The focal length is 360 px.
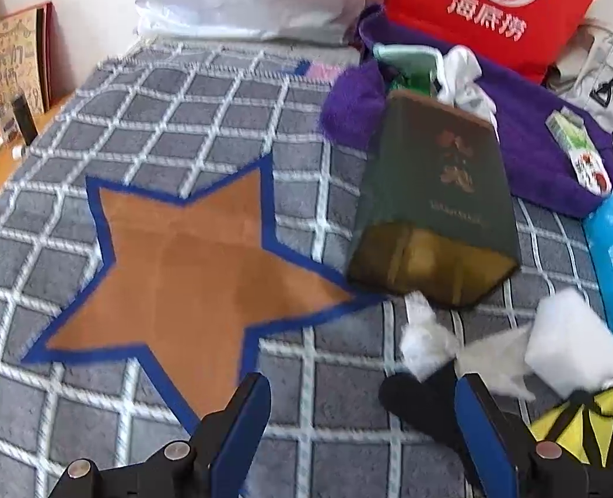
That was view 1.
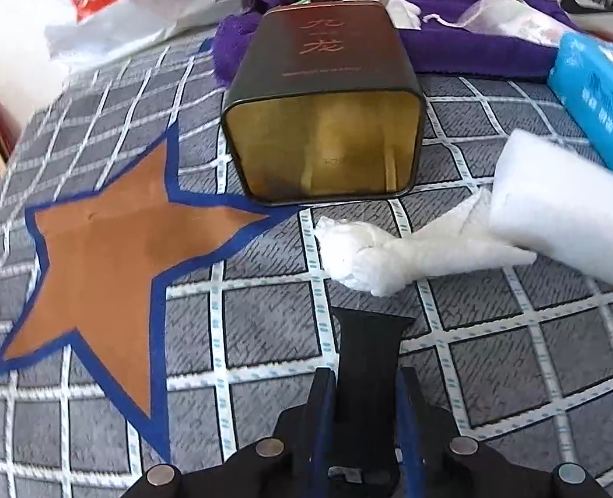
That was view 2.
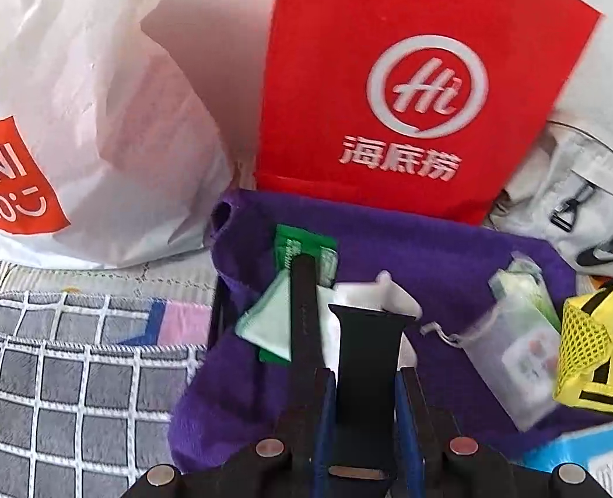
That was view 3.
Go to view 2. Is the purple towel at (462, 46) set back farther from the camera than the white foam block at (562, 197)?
yes
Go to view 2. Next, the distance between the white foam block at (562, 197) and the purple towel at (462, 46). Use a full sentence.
The distance of the white foam block at (562, 197) from the purple towel at (462, 46) is about 0.150 m.
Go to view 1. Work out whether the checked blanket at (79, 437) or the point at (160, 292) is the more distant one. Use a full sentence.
Of the checked blanket at (79, 437) and the point at (160, 292), the one with the larger depth is the point at (160, 292).
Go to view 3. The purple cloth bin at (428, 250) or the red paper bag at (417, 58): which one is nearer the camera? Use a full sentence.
Of the red paper bag at (417, 58) and the purple cloth bin at (428, 250), the one nearer the lens is the red paper bag.
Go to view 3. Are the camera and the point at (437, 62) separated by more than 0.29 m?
no
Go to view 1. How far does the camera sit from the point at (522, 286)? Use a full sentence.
The camera is separated from the point at (522, 286) by 0.213 m.
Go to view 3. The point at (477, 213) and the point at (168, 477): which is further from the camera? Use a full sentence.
Between the point at (477, 213) and the point at (168, 477), the object deeper in the scene is the point at (477, 213).
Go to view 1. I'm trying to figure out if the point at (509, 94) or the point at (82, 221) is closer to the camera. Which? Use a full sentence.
Of the point at (509, 94) and the point at (82, 221), the lower depth value goes to the point at (82, 221).
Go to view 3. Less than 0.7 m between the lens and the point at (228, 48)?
yes
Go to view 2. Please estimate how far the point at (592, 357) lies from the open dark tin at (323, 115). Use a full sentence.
In the real scene, the point at (592, 357) and the open dark tin at (323, 115) are separated by 0.150 m, point to point.
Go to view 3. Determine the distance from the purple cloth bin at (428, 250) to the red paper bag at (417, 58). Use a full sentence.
As the crow flies, the purple cloth bin at (428, 250) to the red paper bag at (417, 58) is 0.179 m.
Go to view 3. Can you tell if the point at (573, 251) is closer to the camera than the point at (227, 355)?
no
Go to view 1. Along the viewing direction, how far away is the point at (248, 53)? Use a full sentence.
The camera is separated from the point at (248, 53) by 0.314 m.
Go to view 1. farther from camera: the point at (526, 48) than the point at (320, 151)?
yes
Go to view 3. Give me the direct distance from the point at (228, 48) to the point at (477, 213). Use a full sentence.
From the point at (228, 48) to the point at (477, 213) it is 0.287 m.
